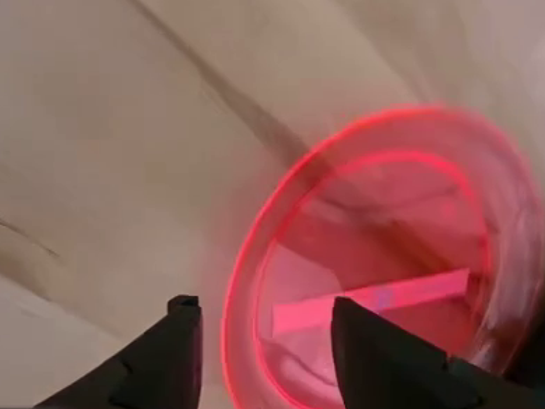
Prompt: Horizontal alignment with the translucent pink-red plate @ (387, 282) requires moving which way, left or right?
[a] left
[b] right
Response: b

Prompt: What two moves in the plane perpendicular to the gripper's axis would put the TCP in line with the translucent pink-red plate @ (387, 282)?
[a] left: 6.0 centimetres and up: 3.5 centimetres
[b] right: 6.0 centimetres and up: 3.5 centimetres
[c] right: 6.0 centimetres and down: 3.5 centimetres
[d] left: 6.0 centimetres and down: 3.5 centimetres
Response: c

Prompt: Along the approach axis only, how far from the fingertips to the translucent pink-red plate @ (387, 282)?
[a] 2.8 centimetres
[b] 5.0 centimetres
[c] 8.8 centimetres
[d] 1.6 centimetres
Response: c

